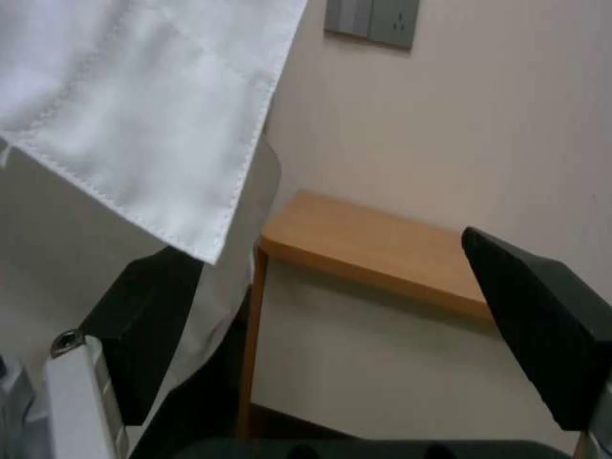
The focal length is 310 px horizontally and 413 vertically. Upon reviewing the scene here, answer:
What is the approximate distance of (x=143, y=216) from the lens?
0.229 ft

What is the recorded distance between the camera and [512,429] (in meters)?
0.336

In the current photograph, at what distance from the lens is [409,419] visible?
35.3cm

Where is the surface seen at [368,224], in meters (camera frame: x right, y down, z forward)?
(0.097, -0.006, 0.498)

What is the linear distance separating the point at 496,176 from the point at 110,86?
69.4 centimetres

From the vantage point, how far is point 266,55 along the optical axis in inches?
3.75

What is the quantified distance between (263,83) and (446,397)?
0.342m

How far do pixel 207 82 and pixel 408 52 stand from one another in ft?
1.999

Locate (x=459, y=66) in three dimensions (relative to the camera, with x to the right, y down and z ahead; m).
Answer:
(0.291, -0.234, 0.595)

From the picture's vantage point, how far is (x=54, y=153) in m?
0.060

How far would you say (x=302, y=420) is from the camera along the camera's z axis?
37.9 cm

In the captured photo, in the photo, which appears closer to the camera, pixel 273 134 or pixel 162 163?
pixel 162 163

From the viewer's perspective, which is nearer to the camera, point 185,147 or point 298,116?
point 185,147

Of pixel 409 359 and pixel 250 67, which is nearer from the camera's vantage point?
pixel 250 67

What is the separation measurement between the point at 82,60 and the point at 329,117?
601mm

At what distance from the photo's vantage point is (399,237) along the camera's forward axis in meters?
0.465

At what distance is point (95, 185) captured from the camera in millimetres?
64
